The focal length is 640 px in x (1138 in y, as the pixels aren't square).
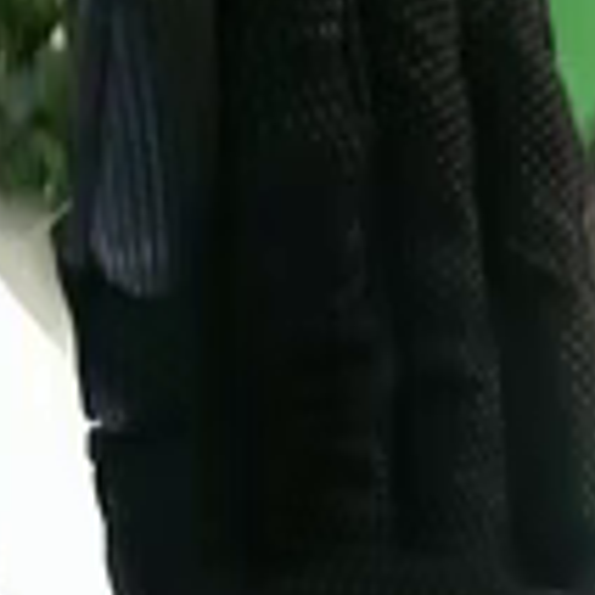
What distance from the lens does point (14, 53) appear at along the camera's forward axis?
8.401 feet

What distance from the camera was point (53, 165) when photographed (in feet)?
8.745

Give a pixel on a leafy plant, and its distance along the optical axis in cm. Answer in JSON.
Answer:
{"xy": [8, 53], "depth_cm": 256.2}

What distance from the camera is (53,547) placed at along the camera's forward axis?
2844mm

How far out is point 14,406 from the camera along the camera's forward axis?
8.745 ft

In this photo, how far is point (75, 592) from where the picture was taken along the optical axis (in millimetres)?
2903

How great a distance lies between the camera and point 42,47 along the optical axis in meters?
2.547

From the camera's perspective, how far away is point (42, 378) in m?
2.621

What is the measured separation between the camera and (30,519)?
2.811 metres
